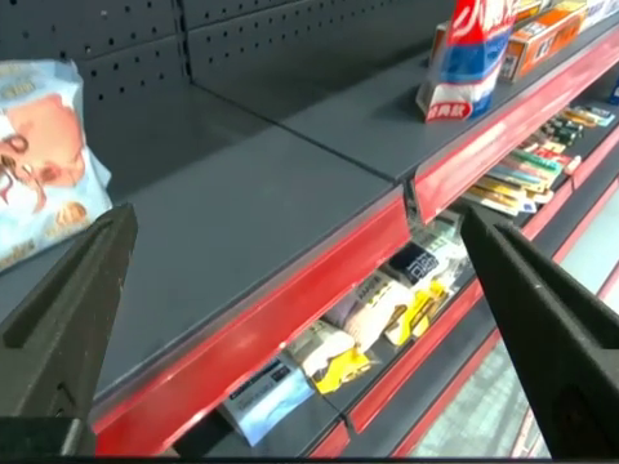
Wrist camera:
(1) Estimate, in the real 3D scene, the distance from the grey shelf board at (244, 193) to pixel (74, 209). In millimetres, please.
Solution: About 123 mm.
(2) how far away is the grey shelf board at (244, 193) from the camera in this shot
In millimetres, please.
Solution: Estimated at 329 mm.
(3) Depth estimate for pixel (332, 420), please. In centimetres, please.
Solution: 61.3 cm from the camera.
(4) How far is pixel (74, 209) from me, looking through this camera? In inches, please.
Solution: It's 10.6 in away.
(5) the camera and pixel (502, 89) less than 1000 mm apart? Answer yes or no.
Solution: yes
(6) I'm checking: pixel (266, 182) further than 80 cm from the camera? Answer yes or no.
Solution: no
